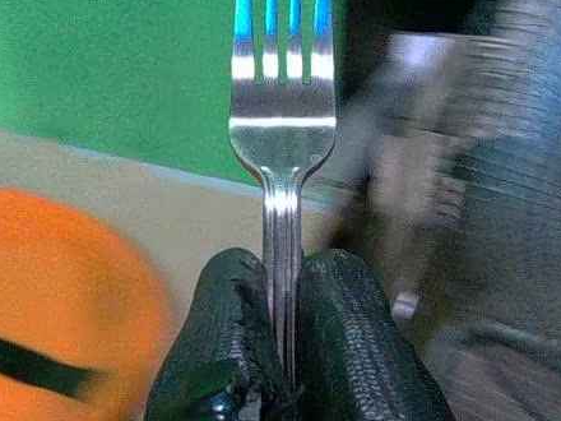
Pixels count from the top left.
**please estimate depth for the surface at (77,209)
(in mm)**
300

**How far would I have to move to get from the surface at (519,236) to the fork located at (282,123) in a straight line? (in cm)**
27.8

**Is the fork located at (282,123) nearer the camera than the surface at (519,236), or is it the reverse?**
fork located at (282,123)

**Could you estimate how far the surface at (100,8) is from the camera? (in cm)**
30.7

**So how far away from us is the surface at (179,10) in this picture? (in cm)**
28.3

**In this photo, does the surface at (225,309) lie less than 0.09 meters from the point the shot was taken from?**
Yes.

